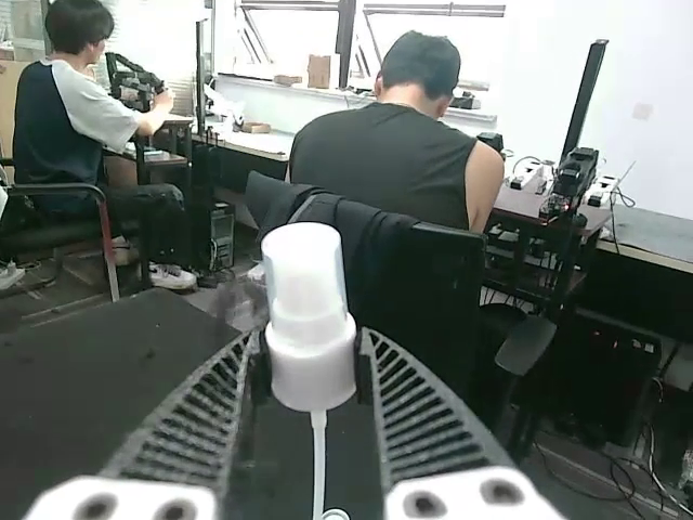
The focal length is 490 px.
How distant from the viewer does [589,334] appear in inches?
52.75

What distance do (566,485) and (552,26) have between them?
4.425 feet

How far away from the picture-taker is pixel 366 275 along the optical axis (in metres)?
0.744

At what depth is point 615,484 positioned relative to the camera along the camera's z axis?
1.199 metres

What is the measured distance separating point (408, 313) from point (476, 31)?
142.0 centimetres

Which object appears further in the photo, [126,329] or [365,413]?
[126,329]

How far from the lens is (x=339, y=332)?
0.123 meters

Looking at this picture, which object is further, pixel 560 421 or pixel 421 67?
pixel 560 421

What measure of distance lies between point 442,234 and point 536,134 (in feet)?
3.870

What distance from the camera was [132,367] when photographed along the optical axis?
57.7 centimetres

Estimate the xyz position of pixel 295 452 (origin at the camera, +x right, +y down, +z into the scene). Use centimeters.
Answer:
(-4.5, 19.7, 48.8)

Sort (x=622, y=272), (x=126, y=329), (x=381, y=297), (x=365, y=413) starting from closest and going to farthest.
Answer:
(x=365, y=413) → (x=126, y=329) → (x=381, y=297) → (x=622, y=272)

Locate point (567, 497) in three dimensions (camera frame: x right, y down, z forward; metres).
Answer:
(0.532, 0.571, 1.154)

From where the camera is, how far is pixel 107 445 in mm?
471

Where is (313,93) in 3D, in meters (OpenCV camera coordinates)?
(-0.118, -0.695, 2.135)

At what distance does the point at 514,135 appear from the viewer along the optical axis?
1.731 metres

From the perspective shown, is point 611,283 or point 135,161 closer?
point 611,283

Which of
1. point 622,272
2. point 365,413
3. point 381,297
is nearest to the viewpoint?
point 365,413

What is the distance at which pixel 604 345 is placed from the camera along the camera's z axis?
133.1cm

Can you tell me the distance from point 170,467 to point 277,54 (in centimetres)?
245.4

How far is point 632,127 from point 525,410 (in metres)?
0.928

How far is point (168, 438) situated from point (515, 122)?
1821mm

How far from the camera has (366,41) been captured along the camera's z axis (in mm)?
2061
